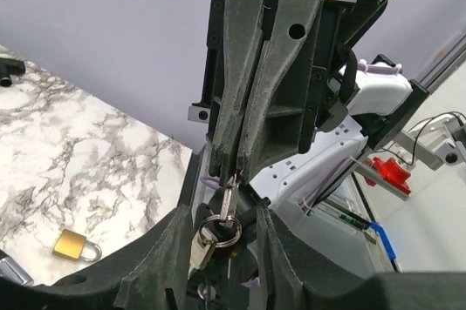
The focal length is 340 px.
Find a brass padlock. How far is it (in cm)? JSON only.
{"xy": [71, 245], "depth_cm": 43.6}
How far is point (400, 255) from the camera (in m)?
2.700
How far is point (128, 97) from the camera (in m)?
0.742
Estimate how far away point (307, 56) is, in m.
0.184
